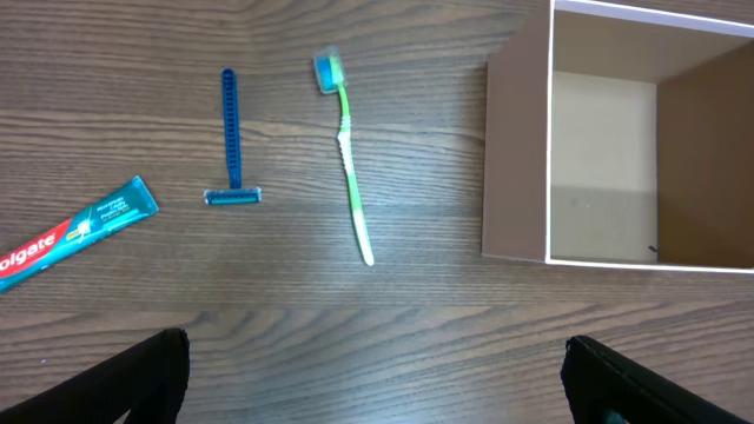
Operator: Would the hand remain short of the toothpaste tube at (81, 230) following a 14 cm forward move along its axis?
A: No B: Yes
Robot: B
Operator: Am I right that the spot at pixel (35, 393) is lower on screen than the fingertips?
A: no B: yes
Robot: B
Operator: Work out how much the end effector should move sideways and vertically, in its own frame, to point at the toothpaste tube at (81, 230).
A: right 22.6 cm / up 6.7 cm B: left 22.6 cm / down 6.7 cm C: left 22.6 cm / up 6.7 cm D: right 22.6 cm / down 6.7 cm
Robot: B
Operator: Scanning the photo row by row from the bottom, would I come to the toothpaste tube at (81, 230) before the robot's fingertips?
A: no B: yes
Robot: A
